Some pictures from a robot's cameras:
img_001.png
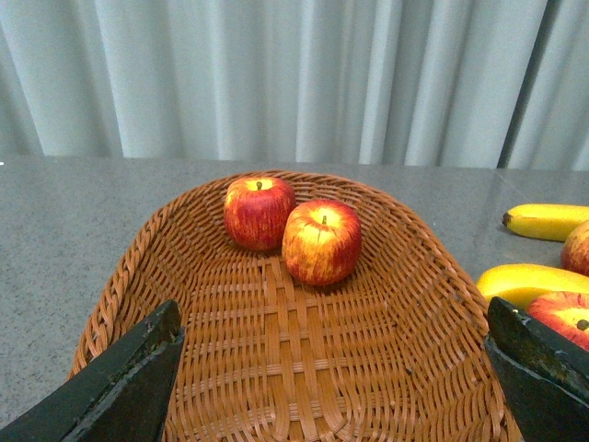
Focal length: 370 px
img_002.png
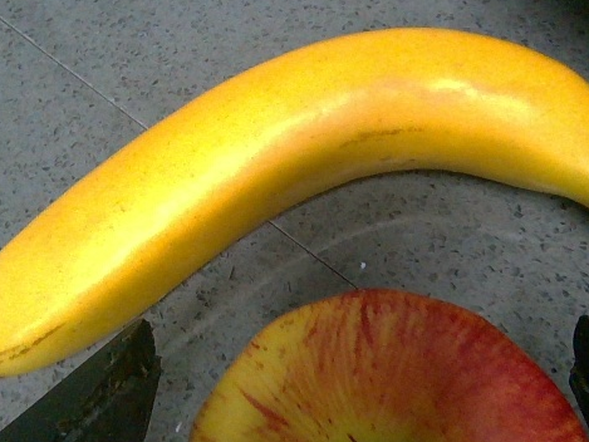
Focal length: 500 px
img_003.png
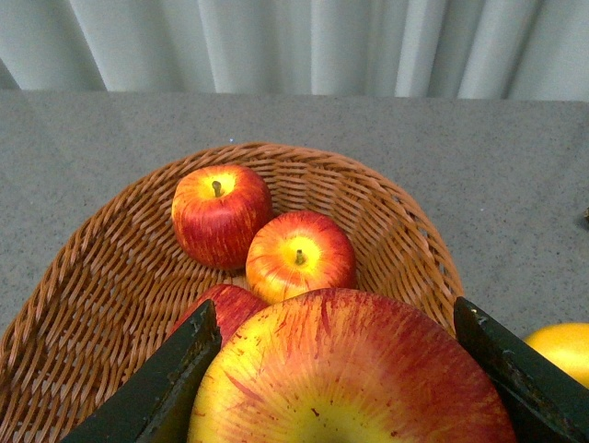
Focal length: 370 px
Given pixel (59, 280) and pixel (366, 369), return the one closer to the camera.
pixel (366, 369)

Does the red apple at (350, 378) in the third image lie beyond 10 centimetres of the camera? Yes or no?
no

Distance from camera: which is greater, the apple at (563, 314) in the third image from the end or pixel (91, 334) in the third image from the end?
apple at (563, 314) in the third image from the end

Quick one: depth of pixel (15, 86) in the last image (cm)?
56.8

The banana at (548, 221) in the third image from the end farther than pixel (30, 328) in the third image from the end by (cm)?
12.3

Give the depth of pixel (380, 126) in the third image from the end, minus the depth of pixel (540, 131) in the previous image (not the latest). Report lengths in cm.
48.4

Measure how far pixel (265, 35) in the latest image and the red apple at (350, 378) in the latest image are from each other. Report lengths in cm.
48.9

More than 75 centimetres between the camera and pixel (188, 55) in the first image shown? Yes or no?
no

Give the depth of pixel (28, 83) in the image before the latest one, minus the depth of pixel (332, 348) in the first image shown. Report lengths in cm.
-5.9

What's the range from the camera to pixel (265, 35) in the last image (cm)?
47.1

